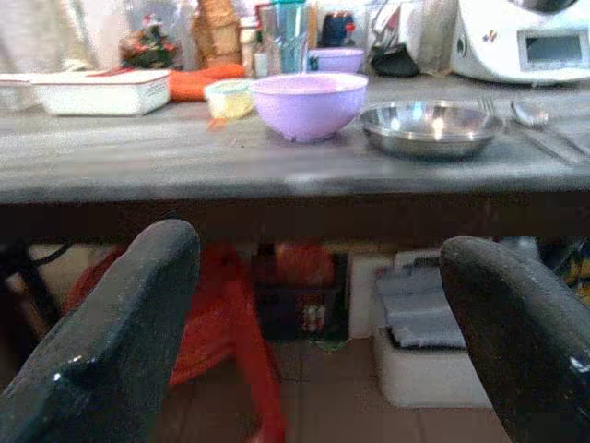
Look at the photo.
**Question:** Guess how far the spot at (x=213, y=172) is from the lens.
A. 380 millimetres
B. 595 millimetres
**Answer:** A.

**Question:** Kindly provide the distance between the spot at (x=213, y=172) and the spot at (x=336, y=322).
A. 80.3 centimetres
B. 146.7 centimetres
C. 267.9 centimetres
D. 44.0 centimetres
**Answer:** A.

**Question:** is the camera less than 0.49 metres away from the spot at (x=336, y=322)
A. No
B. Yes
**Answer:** A.

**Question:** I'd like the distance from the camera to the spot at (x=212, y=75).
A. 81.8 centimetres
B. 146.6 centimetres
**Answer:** A.

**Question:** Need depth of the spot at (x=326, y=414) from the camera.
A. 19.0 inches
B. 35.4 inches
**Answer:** B.

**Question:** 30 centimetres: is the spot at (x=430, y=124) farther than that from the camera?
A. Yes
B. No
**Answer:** A.

